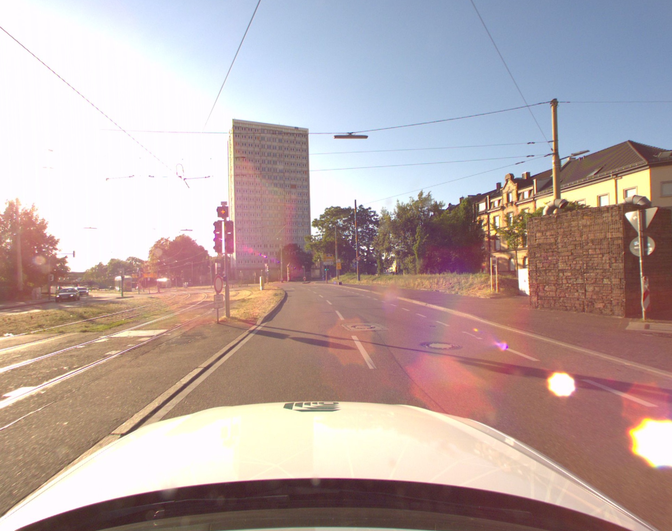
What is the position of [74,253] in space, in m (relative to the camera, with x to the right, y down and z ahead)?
(-32.69, -1.49, 39.33)

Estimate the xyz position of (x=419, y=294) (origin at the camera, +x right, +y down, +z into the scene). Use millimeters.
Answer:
(5249, 1838, 22214)

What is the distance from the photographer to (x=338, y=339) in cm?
802

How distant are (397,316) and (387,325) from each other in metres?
2.34

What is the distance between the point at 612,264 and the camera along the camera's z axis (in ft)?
38.0

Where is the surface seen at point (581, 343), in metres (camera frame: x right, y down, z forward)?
(5.04, 1.61, 7.45)

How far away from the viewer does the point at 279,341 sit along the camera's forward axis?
8003 millimetres

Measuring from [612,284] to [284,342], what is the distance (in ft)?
35.3

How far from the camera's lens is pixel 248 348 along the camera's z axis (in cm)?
700

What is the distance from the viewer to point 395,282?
33971mm

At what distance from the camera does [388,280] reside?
1440 inches

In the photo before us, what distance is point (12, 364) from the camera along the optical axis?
569 cm

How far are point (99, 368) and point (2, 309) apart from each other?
29.8 meters

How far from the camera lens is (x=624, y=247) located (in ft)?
37.2

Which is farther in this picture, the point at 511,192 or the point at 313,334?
the point at 511,192

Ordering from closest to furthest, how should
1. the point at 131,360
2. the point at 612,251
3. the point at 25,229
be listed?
the point at 131,360 < the point at 612,251 < the point at 25,229

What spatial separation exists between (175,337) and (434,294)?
1670cm

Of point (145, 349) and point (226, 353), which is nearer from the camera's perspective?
point (226, 353)

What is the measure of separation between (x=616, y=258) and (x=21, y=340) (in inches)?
690

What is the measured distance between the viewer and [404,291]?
2562 centimetres

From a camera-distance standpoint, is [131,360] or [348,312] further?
[348,312]

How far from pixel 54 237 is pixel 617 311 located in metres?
83.5

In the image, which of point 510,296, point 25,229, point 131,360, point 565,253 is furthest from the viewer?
point 25,229
